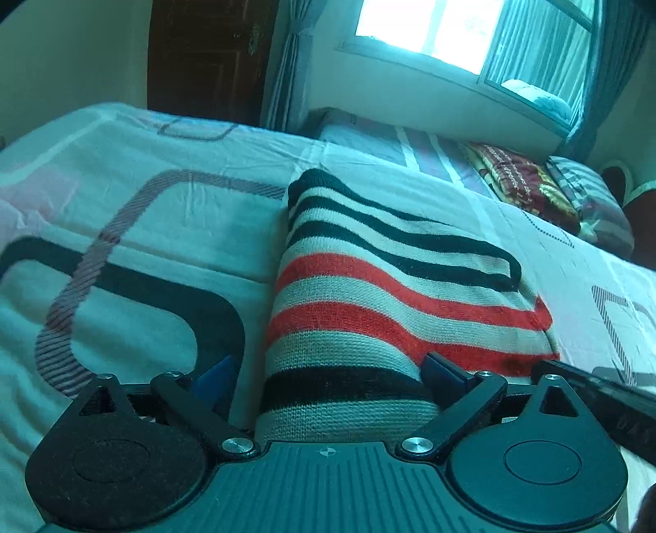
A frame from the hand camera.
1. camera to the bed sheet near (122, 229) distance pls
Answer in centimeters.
roughly 20.2cm
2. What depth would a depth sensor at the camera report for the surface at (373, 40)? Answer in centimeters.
roughly 121.9cm
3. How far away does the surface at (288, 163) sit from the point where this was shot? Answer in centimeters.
roughly 30.5cm
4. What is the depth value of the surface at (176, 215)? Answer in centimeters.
roughly 22.3cm
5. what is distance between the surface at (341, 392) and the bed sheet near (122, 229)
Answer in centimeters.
roughly 21.2cm
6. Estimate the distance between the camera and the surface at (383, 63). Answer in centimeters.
roughly 130.7cm
